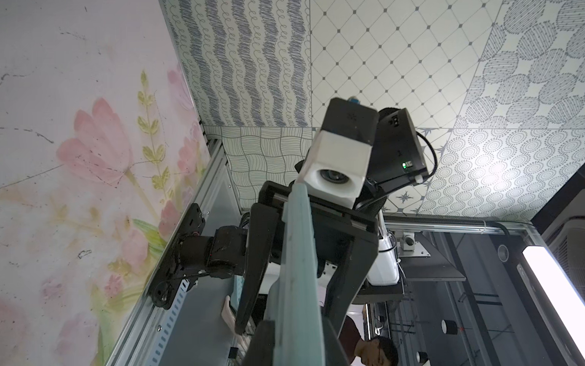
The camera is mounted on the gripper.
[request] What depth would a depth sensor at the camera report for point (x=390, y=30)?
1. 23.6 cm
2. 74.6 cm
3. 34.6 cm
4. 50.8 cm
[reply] 4.
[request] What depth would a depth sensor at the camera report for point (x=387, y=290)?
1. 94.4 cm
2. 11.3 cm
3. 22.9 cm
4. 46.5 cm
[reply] 4.
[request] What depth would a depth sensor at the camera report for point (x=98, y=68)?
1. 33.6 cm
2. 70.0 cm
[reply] 1.
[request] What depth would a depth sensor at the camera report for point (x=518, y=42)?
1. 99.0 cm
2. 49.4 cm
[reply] 2.
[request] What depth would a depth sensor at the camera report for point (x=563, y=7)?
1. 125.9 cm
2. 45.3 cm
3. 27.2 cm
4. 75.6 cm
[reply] 2.
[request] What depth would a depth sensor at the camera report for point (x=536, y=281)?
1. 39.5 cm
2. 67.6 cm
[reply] 2.
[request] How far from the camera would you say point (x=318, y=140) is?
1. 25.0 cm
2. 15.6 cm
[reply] 2.
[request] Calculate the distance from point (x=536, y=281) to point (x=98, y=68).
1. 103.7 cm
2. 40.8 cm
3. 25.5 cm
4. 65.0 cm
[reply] 1.
